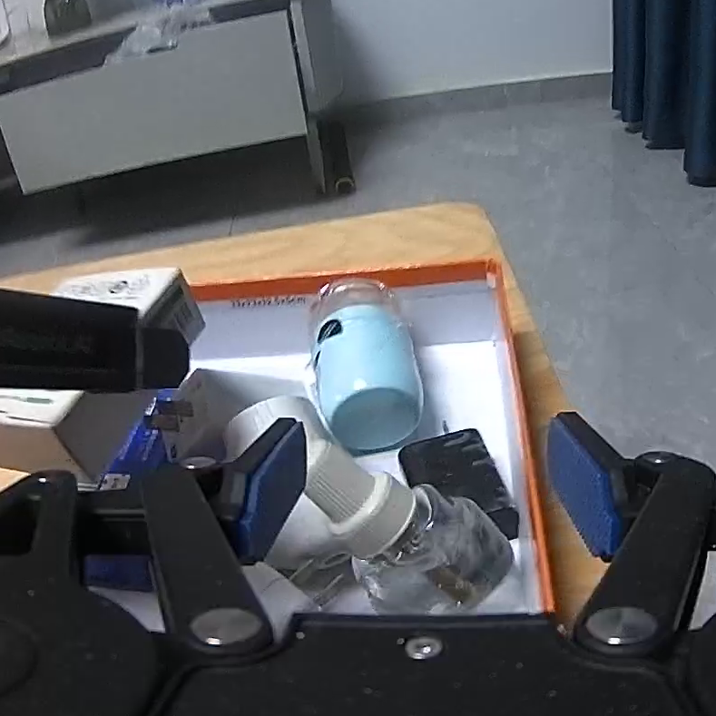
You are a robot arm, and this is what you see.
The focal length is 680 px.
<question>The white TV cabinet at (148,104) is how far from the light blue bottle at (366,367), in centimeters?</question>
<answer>104.6</answer>
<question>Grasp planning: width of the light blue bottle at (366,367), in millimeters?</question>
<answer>44</answer>
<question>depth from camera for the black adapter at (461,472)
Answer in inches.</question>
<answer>9.8</answer>
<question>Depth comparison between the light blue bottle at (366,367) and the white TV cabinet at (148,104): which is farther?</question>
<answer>white TV cabinet</answer>
